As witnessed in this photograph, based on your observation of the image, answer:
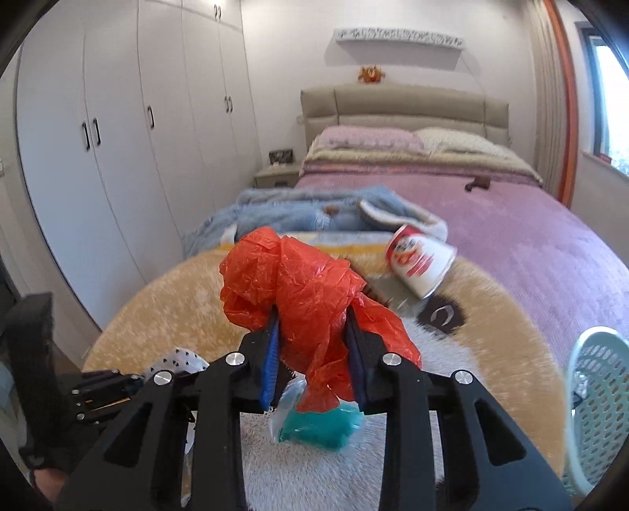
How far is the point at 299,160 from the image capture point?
87.43 inches

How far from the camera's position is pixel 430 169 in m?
1.289

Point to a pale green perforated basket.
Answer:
(593, 397)

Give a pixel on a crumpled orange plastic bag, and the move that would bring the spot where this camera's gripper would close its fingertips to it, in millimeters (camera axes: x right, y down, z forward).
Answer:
(302, 286), offset (-6, -23, -22)

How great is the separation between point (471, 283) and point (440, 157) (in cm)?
134.8

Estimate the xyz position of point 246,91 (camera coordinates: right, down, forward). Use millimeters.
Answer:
(-633, -1520, 1815)

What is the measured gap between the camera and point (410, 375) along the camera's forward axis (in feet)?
0.215

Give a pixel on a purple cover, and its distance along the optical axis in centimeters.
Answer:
[491, 219], 76.7 centimeters

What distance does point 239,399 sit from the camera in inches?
2.49

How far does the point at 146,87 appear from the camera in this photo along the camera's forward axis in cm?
78.5

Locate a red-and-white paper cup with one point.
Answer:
[420, 263]

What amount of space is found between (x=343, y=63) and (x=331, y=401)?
2331 mm

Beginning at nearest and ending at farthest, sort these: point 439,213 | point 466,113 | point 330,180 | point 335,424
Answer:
point 335,424, point 439,213, point 330,180, point 466,113

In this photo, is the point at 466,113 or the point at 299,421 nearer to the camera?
the point at 299,421

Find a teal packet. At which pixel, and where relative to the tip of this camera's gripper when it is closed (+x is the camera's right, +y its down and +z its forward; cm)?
(318, 424), offset (0.2, 8.0, 0.8)

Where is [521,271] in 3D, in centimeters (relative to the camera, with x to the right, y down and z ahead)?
(59.6, 4.5, 51.0)

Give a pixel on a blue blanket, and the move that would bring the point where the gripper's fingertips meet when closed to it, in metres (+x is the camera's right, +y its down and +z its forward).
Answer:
[298,216], offset (-0.039, -0.128, 0.438)

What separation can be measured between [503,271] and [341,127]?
4.806ft

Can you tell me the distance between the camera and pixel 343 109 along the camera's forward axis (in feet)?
5.636

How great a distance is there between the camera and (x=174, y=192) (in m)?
1.166

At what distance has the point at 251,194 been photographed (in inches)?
30.45

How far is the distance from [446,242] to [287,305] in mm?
707

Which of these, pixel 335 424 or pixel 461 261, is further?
pixel 461 261
